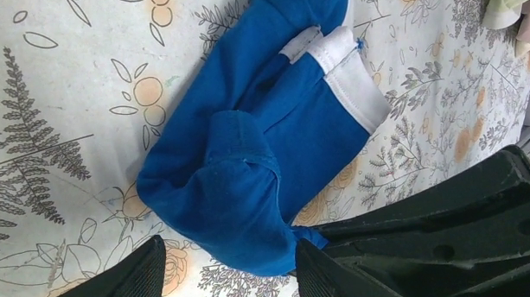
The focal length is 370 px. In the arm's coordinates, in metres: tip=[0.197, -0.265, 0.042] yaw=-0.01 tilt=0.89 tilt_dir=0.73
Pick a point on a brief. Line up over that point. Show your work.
Brief: pixel (258, 158)
Going straight down, the gripper lands at: (231, 243)
Offset right in the picture ≈ 0.005 m
Offset up in the picture ≈ 0.036 m
Picture right, in the arm's axes = (cos(yaw), sin(yaw)) = (cos(-0.01), sin(-0.01)) = (1.000, -0.010)
Picture up, in the arm's axes = (-sin(yaw), cos(yaw)) = (0.010, 1.000)
Move = offset right × picture right + offset up × picture up = 0.005 × (1.000, -0.010) + 0.036 × (0.010, 1.000) = (0.005, 0.036) m
Target = tip + move = (0.197, -0.265) + (0.005, 0.036) = (0.202, -0.229) m
Length of the move = √(0.005² + 0.036²) = 0.036 m
Lined up to begin with (within 0.02 m)? 0.036 ≥ 0.02, so no
